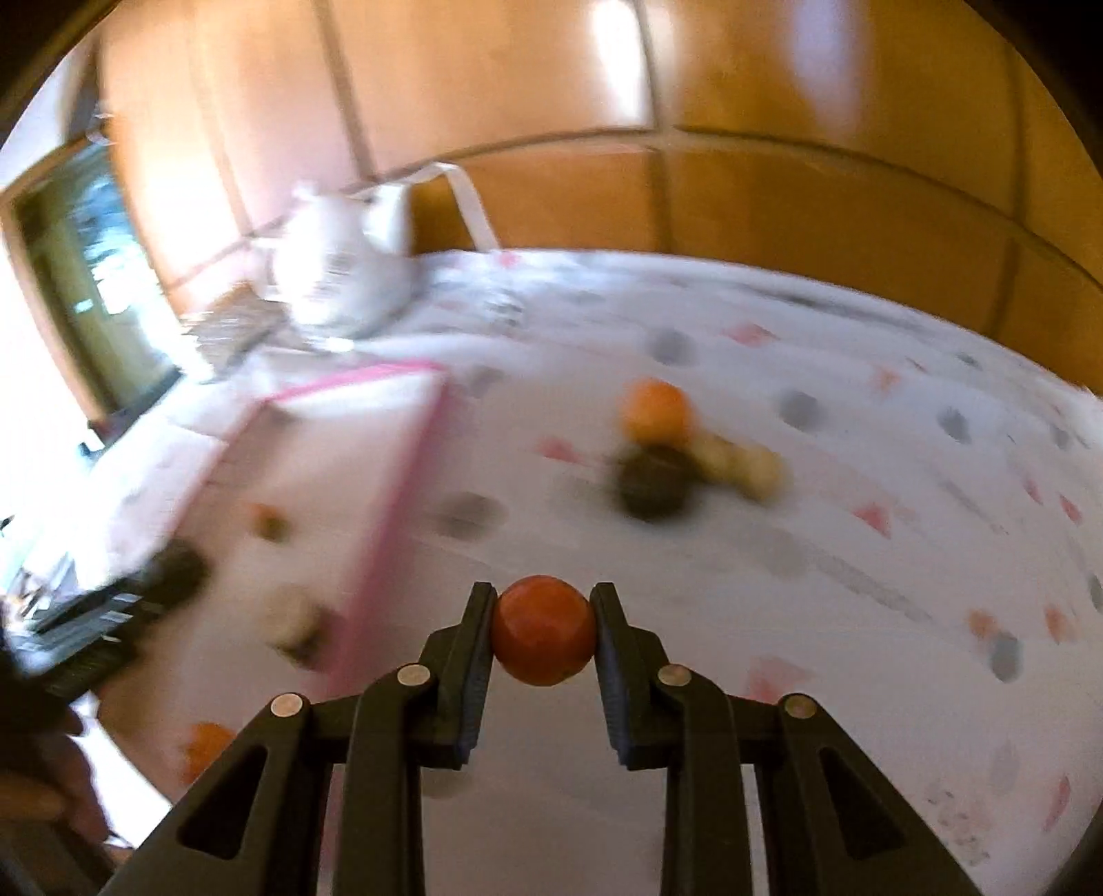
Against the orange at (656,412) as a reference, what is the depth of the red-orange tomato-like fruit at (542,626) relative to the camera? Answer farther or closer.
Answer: Closer.
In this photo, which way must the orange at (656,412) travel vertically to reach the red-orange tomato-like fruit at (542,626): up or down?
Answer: Down.
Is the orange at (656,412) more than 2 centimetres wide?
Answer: Yes.
